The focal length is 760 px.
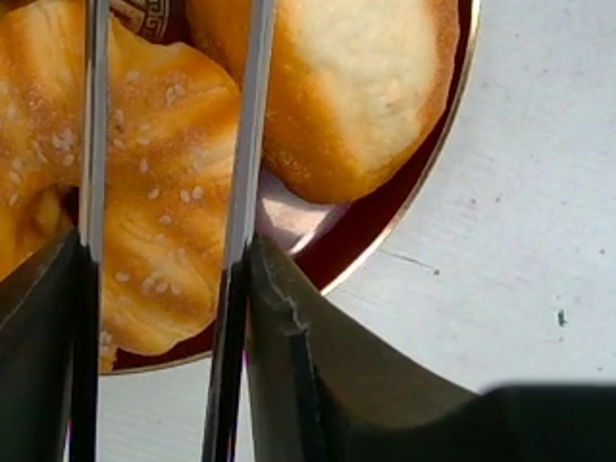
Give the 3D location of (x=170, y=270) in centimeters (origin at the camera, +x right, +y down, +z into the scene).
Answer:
(-4.7, 1.3, 25.6)

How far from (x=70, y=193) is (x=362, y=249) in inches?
4.68

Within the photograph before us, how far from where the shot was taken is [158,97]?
0.235m

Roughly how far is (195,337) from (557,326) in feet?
0.539

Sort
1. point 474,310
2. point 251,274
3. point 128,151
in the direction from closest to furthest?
point 251,274
point 128,151
point 474,310

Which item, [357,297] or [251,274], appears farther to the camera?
[357,297]

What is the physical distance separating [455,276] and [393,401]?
0.914 ft

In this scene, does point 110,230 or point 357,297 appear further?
point 357,297

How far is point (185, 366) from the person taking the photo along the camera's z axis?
34.5cm

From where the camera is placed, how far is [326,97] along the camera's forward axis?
0.254 meters

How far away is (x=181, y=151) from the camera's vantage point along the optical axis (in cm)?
24.1

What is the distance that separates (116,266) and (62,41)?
79 mm

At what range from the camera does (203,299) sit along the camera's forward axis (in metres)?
0.268

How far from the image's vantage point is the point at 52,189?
283 millimetres

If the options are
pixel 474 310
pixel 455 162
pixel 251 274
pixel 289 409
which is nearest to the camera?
pixel 289 409

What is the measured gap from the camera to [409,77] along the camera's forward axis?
26.0 centimetres

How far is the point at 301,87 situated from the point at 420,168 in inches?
2.82

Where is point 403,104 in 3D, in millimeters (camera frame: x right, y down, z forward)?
(32, -44, 267)

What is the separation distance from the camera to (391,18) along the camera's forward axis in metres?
0.248

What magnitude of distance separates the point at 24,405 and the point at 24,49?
0.536 ft

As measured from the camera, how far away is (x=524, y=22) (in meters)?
0.316

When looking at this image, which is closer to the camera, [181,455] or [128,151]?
[128,151]

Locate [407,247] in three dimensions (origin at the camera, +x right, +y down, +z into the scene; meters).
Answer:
(0.042, 0.007, 0.340)
